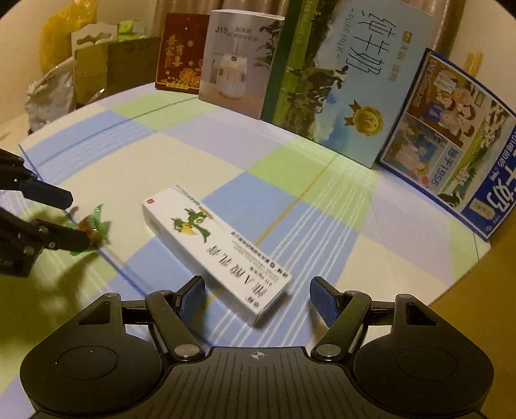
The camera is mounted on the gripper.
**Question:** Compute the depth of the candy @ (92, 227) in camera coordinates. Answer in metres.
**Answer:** 0.162 metres

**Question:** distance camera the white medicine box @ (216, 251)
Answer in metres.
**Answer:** 0.159 metres

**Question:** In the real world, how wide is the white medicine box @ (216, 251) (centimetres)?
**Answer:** 4.4 centimetres

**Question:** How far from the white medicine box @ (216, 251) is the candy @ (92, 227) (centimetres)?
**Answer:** 10.6 centimetres

